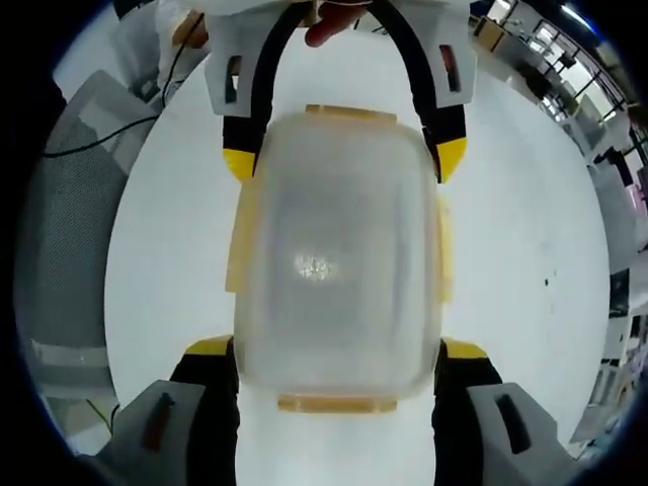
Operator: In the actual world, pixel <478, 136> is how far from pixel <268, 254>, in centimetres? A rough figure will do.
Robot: The distance is about 31 cm.
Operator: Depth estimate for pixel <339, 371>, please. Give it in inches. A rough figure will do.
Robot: It's 4 in away.
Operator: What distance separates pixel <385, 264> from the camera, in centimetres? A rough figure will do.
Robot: 11 cm or so.
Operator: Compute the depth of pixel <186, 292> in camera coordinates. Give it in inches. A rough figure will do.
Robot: Pixel <186, 292> sits about 6 in away.
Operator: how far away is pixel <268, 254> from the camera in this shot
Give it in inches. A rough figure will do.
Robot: The depth is 4 in.
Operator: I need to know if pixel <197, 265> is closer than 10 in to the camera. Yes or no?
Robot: yes
